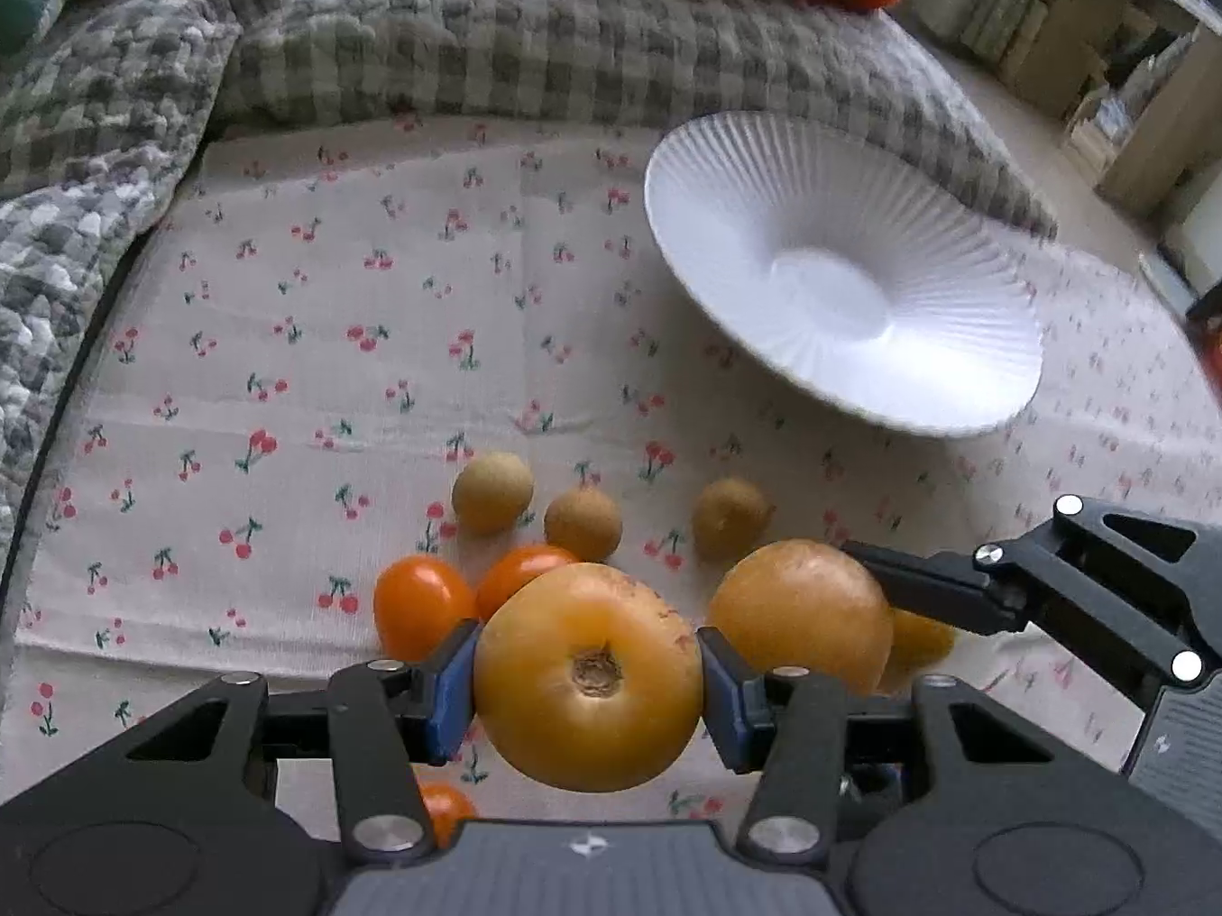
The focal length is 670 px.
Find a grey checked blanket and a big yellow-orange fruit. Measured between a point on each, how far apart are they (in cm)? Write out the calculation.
Grey checked blanket: pixel (419, 19), depth ≈ 30.3 cm
Big yellow-orange fruit: pixel (585, 670), depth ≈ 12.8 cm
Gap in the image plane ≈ 31.1 cm
Depth gap = 30.3 − 12.8 = 17.5 cm
Total distance = √(gap in the image plane² + depth gap²) = √(31.1² + 17.5²) = 35.7 cm
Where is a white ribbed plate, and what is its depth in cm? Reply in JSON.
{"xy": [811, 242], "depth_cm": 33.2}
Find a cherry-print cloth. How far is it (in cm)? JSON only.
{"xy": [364, 307], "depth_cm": 27.3}
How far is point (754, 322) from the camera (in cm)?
27.3
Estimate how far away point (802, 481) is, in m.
0.267
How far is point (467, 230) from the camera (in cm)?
30.4
